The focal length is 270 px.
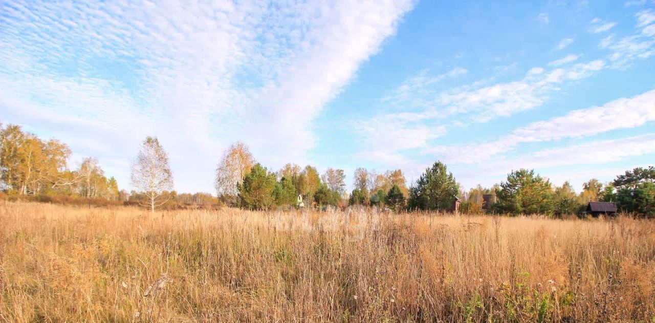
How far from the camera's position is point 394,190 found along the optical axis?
37.4 m

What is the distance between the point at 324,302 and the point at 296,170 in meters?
59.8

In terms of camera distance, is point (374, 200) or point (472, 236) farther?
point (374, 200)

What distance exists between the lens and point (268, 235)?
20.3 ft

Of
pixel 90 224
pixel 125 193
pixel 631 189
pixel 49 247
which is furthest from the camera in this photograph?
pixel 125 193

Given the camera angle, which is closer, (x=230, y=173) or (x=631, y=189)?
(x=631, y=189)

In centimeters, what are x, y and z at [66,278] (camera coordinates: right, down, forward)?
(-326, 147, 341)

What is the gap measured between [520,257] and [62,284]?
6.55 metres

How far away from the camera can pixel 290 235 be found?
6133 mm

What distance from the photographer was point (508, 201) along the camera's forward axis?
25.0 meters

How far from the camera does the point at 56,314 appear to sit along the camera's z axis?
316 cm

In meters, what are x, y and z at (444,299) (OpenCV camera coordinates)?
(1.44, 1.69, 3.35)

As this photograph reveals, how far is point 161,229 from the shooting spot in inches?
278

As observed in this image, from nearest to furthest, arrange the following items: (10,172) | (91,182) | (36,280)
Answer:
(36,280) → (10,172) → (91,182)

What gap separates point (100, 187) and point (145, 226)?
63848mm

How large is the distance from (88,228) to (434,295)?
28.5ft

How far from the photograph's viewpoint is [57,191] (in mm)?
39562

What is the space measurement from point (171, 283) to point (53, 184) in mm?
50484

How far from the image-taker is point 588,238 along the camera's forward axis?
6.21 metres

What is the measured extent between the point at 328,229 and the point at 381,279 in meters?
2.52

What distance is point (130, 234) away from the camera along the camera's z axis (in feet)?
21.6

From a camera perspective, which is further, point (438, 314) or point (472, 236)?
point (472, 236)

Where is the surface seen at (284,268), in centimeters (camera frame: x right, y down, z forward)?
(-71, 175, 446)
